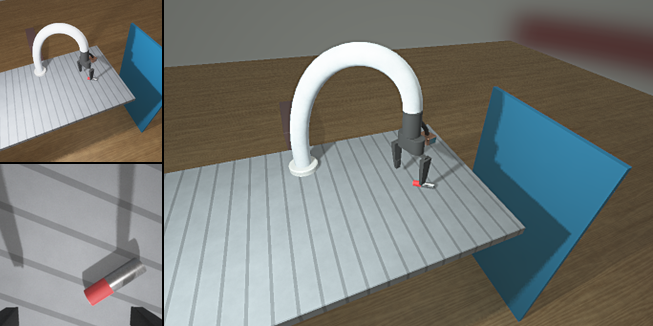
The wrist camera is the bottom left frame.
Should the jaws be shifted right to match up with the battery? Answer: Yep
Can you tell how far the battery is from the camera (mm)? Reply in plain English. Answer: Seen from the camera, the battery lies at a depth of 115 mm.
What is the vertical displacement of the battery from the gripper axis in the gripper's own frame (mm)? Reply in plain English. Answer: In the tool frame, the battery's up/down displacement from the approach line is 26 mm up.
